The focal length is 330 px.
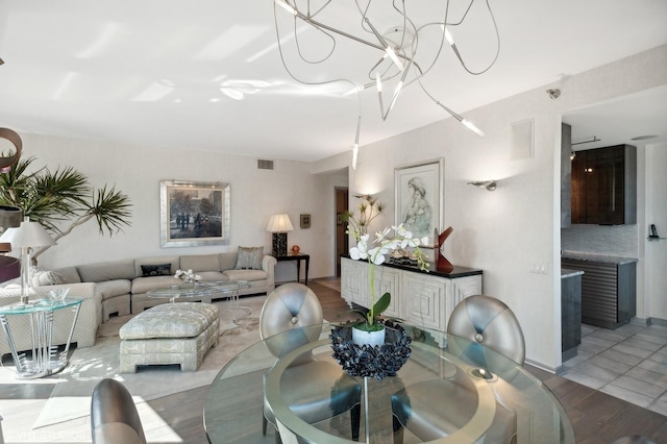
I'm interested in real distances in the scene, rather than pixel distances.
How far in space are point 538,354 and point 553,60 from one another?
2720 mm

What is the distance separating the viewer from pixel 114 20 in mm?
2143

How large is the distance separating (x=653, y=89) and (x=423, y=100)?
1.86 m

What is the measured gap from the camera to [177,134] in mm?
5156

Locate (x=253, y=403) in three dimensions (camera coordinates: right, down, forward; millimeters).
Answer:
(-404, 922, 1665)

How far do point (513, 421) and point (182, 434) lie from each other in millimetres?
2117

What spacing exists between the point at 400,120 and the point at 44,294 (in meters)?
4.60

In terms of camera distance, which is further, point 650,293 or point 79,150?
point 79,150

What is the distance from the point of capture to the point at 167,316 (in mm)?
3400

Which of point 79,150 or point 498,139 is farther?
point 79,150

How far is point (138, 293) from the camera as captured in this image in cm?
499

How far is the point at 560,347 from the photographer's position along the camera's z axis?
316 centimetres

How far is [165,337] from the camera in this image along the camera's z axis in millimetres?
3229

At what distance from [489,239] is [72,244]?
20.5 ft

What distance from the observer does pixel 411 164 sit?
15.8 feet

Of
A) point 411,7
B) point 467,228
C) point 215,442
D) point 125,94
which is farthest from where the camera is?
point 467,228

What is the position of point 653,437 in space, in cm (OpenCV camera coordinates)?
(218, 146, 223)

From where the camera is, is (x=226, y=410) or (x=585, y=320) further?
(x=585, y=320)

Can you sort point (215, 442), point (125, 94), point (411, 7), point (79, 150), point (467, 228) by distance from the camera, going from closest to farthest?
point (215, 442)
point (411, 7)
point (125, 94)
point (467, 228)
point (79, 150)

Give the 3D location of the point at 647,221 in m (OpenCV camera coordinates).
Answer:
(4.36, -0.01, 4.56)

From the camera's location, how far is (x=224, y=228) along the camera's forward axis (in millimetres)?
6617

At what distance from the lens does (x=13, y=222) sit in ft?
2.35

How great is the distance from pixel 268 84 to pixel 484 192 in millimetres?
2662
